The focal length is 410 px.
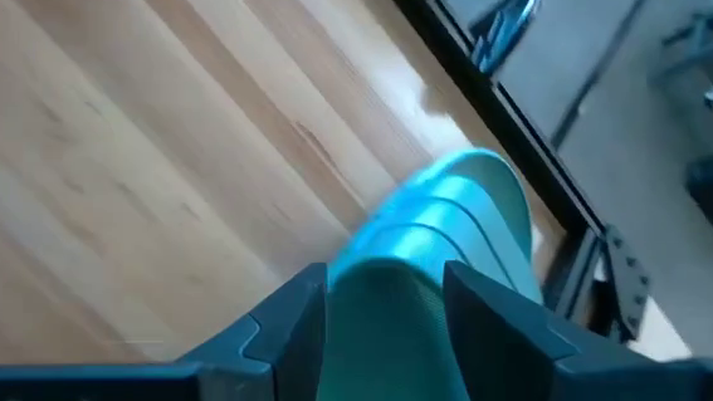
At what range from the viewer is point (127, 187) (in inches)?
6.45

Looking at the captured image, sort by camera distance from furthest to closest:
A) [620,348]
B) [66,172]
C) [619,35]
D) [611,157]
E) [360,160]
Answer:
[619,35]
[611,157]
[360,160]
[66,172]
[620,348]

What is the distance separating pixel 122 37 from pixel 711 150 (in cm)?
341.7

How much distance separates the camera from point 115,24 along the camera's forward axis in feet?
0.587

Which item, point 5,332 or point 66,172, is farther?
point 66,172

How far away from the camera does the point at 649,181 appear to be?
2.218m

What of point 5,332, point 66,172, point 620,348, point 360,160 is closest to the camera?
point 620,348

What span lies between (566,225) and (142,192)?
0.283 m

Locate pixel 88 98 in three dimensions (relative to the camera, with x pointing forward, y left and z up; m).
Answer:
(0.165, 0.110, 0.042)

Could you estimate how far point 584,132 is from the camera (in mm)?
2029

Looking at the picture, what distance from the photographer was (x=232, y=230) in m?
0.182

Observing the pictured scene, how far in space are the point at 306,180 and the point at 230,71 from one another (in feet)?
0.216

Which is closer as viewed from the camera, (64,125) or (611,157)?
(64,125)

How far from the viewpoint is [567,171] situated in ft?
0.990

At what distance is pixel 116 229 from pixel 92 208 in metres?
0.012

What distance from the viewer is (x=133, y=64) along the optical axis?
17.9 centimetres

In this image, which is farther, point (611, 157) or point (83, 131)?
point (611, 157)

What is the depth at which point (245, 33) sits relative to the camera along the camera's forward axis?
0.700 ft

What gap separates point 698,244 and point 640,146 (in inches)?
24.77

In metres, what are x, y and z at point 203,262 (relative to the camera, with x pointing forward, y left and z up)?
(0.172, 0.065, -0.026)

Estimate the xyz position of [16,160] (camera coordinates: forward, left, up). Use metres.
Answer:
(0.147, 0.125, 0.015)

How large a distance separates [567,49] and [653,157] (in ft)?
2.689

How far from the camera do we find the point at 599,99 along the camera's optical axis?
86.66 inches
